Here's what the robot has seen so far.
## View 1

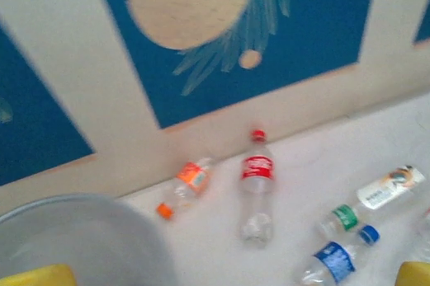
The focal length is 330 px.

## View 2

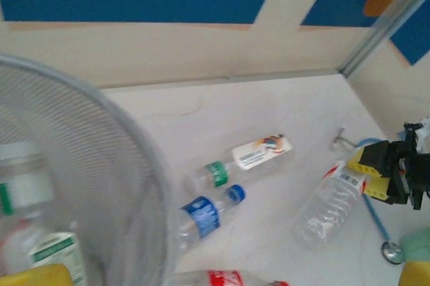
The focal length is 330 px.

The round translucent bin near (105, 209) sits 243 mm from the gripper's fingertips.
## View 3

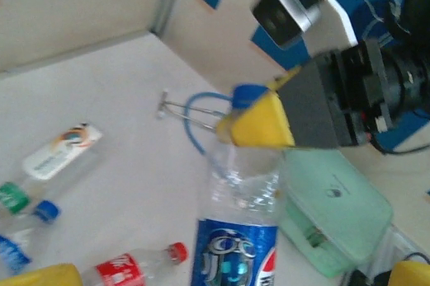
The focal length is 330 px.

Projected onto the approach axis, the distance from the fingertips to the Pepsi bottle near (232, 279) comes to 78 mm.
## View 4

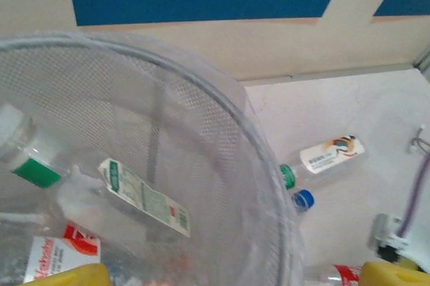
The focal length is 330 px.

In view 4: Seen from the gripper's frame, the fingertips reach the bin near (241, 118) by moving 6 mm right, 1 mm up and 143 mm forward.
